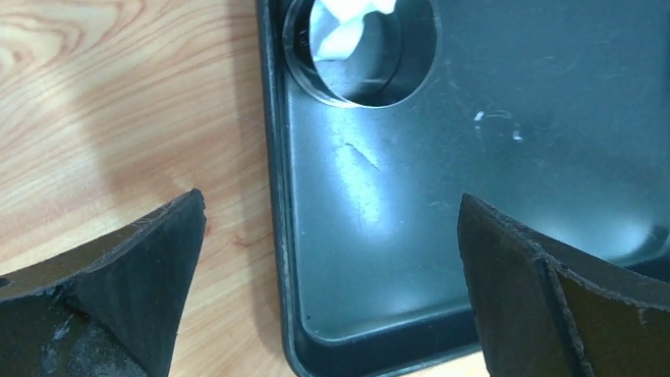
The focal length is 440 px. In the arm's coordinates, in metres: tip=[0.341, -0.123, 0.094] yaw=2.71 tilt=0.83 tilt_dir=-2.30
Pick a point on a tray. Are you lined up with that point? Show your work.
Tray: at (567, 33)
Spot straight below the gripper: (287, 173)
Offset right in the picture ≈ 0.189 m
Offset up in the picture ≈ 0.082 m
Picture right, in the arm's axes = (cos(yaw), sin(yaw)) = (cos(2.71), sin(2.71)) = (-0.908, 0.418)
Picture up, in the arm's axes = (-sin(yaw), cos(yaw)) = (-0.418, -0.908)
Move = offset right * picture right + offset up * picture up = 0.189 * (-0.908, 0.418) + 0.082 * (-0.418, -0.908) = (-0.206, 0.005) m
Goal = tip + move = (0.341, -0.123) + (-0.206, 0.005) = (0.135, -0.118) m
Length of the move = sqrt((-0.206)^2 + 0.005^2) = 0.206 m
Lined up (within 0.02 m)? 0.206 >= 0.02, so no
